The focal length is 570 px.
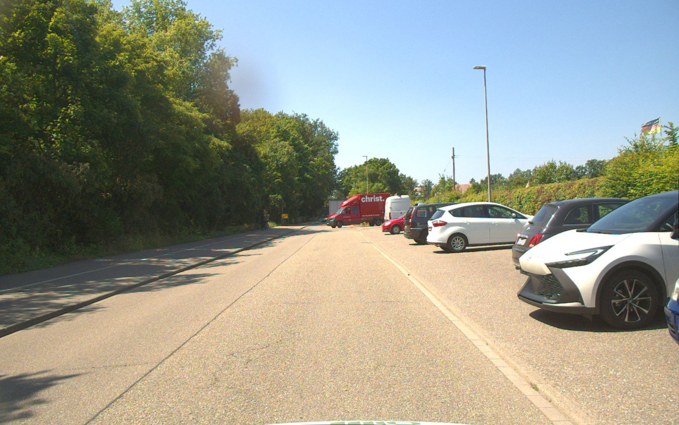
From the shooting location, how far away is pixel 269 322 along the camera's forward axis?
7932 mm

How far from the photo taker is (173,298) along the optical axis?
432 inches

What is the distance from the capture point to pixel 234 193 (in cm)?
5201

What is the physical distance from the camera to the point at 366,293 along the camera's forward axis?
10594 millimetres

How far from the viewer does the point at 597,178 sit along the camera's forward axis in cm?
1981

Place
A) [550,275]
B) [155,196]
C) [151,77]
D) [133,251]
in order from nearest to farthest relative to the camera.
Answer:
1. [550,275]
2. [133,251]
3. [155,196]
4. [151,77]

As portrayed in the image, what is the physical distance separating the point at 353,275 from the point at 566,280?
7.27 metres

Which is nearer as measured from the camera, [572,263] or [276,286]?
[572,263]

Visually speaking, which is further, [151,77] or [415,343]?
[151,77]

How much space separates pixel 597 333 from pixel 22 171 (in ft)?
62.2

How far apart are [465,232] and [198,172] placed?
2462cm

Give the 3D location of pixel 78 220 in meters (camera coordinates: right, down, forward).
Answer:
(-11.79, 0.47, 25.27)

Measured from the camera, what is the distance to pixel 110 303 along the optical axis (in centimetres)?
1118

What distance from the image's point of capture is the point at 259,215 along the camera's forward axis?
7017 cm

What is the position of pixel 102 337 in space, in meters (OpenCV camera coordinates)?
(-3.23, 1.63, 7.60)

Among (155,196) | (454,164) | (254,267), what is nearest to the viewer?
(254,267)

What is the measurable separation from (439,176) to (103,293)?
6743cm

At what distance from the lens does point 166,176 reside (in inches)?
1360

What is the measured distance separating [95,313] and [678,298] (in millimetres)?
8803

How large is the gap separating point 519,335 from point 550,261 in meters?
1.01

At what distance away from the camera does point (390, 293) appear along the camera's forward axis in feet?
34.9

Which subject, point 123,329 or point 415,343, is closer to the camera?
point 415,343

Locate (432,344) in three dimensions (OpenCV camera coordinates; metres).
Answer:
(1.02, 1.51, 6.69)
